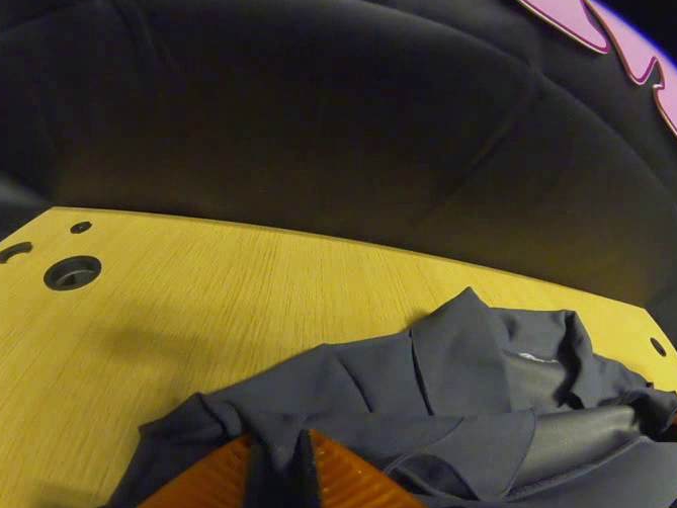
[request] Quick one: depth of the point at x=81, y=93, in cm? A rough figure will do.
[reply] It's about 17 centimetres away.
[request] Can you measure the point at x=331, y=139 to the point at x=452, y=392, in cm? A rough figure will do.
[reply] 22 centimetres
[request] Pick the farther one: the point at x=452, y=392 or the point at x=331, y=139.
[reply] The more distant is the point at x=331, y=139.
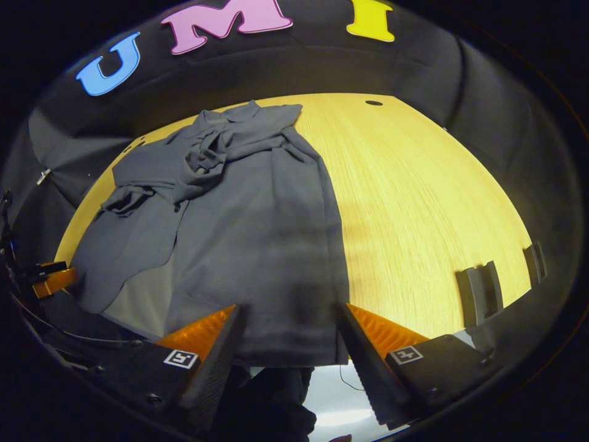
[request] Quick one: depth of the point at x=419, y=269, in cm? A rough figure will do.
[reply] It's about 17 centimetres away.
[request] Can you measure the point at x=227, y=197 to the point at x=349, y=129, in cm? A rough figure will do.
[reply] 29 centimetres
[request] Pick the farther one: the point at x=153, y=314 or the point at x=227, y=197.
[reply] The more distant is the point at x=227, y=197.
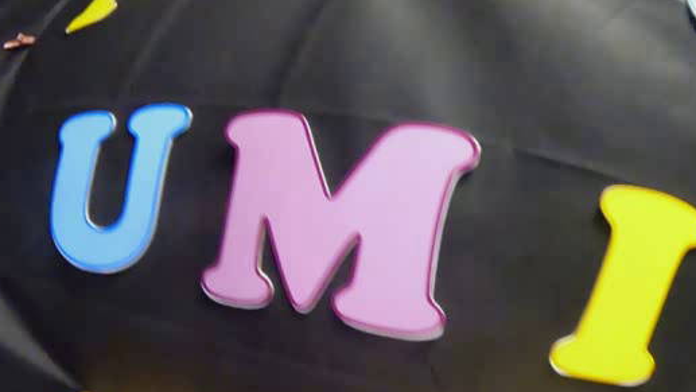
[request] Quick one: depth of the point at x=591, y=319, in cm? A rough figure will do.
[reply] It's about 48 centimetres away.
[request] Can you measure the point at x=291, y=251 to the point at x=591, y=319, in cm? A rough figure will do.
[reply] 42 centimetres
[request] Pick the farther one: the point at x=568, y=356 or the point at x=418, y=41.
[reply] The more distant is the point at x=418, y=41.
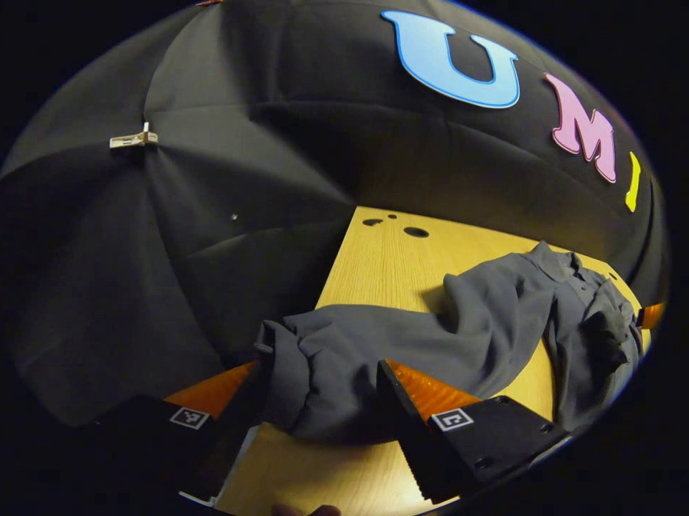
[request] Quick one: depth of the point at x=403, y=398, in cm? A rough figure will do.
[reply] It's about 9 centimetres away.
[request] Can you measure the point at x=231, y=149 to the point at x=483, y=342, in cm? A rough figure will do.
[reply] 50 centimetres
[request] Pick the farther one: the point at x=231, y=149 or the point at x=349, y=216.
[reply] The more distant is the point at x=349, y=216.
